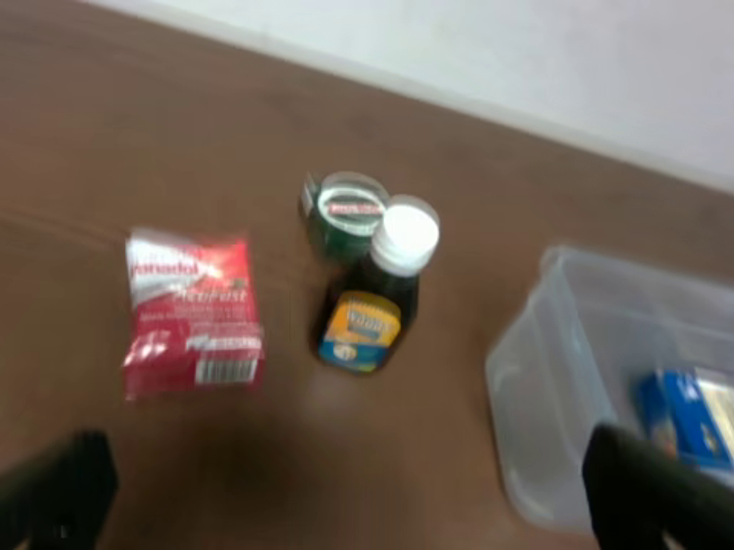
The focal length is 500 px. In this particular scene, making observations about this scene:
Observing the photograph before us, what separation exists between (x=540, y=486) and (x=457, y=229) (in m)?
0.241

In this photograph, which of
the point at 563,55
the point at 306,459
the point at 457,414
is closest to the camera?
the point at 306,459

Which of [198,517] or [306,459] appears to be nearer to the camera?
[198,517]

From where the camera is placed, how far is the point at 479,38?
1.850ft

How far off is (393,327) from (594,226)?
0.348 metres

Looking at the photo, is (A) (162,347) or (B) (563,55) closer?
(A) (162,347)

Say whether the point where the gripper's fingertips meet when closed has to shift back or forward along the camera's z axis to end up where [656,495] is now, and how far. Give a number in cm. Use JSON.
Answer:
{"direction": "back", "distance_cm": 1.8}

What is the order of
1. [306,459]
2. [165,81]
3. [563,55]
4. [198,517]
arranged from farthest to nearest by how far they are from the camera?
[563,55] > [165,81] > [306,459] > [198,517]

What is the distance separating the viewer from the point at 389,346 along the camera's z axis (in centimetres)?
28.0

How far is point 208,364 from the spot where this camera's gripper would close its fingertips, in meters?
0.171

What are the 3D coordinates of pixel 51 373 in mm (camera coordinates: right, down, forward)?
(-162, 51, 244)

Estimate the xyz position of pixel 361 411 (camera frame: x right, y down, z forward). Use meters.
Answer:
(-0.004, 0.080, 0.289)

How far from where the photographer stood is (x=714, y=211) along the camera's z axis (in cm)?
65.1

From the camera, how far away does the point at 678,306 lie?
1.021 ft

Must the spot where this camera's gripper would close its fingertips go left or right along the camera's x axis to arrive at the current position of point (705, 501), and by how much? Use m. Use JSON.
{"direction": "right", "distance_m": 0.052}

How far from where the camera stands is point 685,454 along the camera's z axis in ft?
1.005

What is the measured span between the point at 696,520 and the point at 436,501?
0.215m

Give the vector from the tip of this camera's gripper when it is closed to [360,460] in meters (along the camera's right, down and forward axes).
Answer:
(0.003, 0.066, 0.173)

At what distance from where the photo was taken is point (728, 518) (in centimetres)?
6.4

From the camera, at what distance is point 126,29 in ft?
1.685

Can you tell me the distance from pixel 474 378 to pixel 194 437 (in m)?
0.182

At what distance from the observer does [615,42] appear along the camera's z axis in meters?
0.569

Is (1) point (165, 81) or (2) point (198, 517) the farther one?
(1) point (165, 81)

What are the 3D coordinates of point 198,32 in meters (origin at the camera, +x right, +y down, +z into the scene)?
(-0.194, -0.277, 0.554)

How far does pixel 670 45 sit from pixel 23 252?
664 mm

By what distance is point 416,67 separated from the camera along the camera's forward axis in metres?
0.587

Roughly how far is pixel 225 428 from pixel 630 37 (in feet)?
1.937
